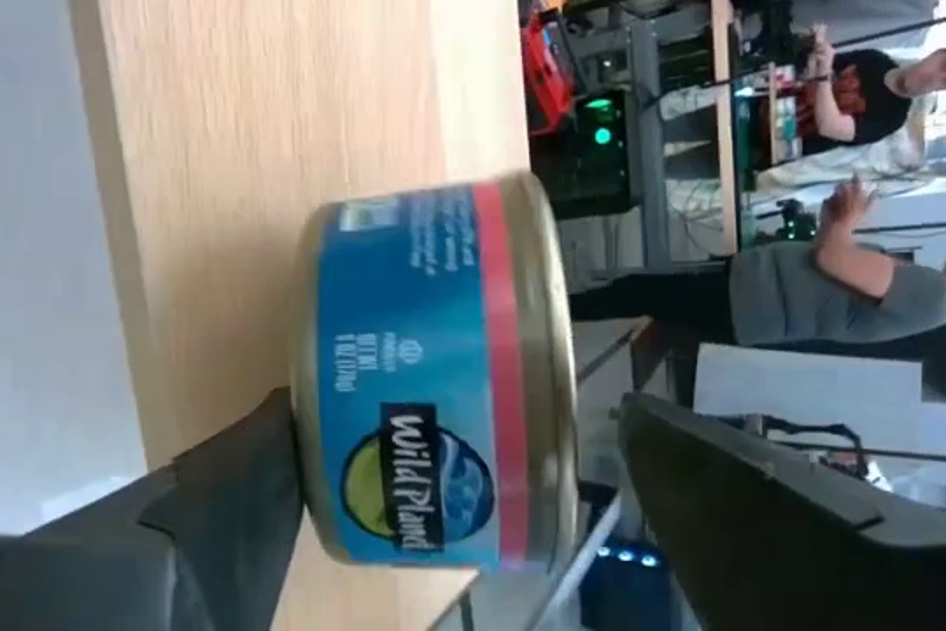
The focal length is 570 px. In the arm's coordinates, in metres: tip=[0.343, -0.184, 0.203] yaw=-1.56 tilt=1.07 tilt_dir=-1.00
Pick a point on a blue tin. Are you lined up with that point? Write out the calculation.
Blue tin: pixel (435, 367)
Going straight down, the gripper lands at: (12, 399)
Error right in the image ≈ -0.023 m (as if seen from straight overhead; perspective puts the point's pixel right of the landing spot)
Error up in the image ≈ 0.008 m
Image right, in the arm's axes = (cos(yaw), sin(yaw)) = (cos(-1.56), sin(-1.56)) = (0.011, -1.000)
Image up, in the arm's axes = (-sin(yaw), cos(yaw)) = (1.000, 0.011)
Move = error right × image right + error up × image up = -0.023 × (0.011, -1.000) + 0.008 × (1.000, 0.011) = (0.008, 0.023) m
New position = tip + move = (0.343, -0.184) + (0.008, 0.023) = (0.351, -0.161) m
Length of the move = √(0.008² + 0.023²) = 0.024 m
Lined up (within 0.02 m)? 0.024 ≥ 0.02, so no
